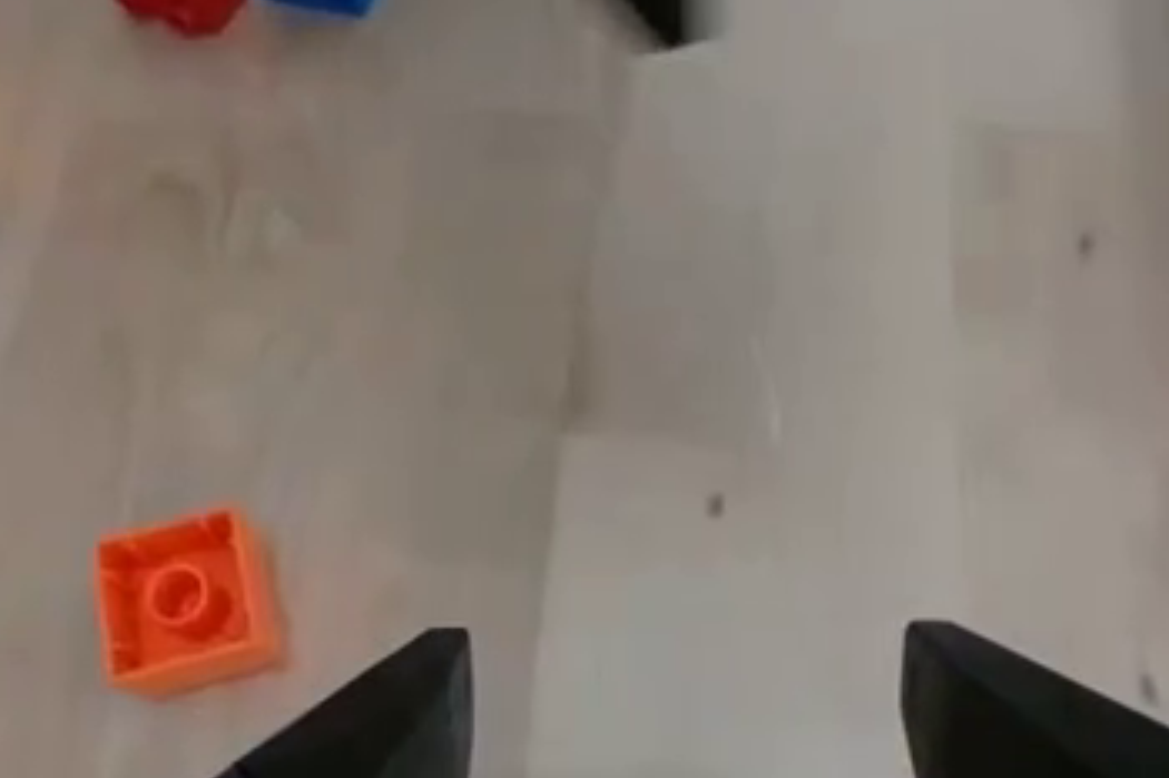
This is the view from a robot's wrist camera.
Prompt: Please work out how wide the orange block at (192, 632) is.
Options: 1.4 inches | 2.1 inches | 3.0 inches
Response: 1.4 inches

